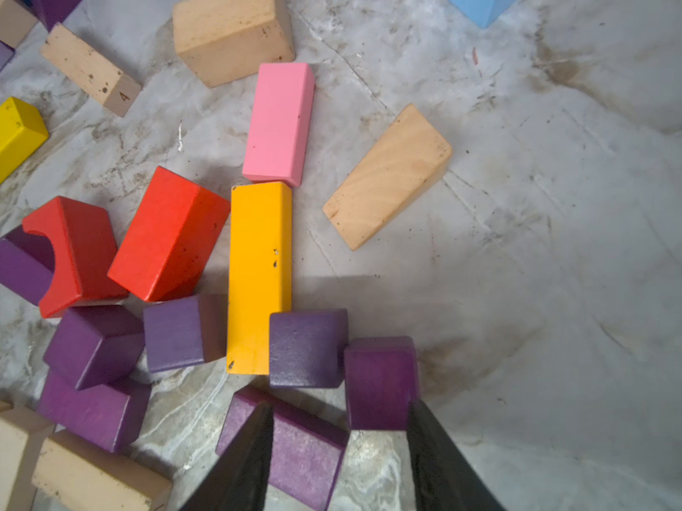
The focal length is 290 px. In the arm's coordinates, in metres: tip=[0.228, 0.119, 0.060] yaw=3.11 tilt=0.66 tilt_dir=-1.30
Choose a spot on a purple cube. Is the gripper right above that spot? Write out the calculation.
Purple cube: at (381, 381)
Where the gripper would land: (354, 397)
Gap right in the image ≈ 0.010 m
Gap up in the image ≈ 0.007 m
Image right, in the arm's axes = (cos(yaw), sin(yaw)) = (cos(3.11), sin(3.11)) = (-1.000, 0.032)
Image up, in the arm's axes = (-sin(yaw), cos(yaw)) = (-0.032, -1.000)
Move = gap right × image right + gap up × image up = 0.010 × (-1.000, 0.032) + 0.007 × (-0.032, -1.000) = (-0.010, -0.007) m
Goal = tip + move = (0.228, 0.119) + (-0.010, -0.007) = (0.218, 0.112) m
Length of the move = √((-0.010)² + (-0.007)²) = 0.012 m
Lined up (within 0.02 m)? 0.012 < 0.02, so yes
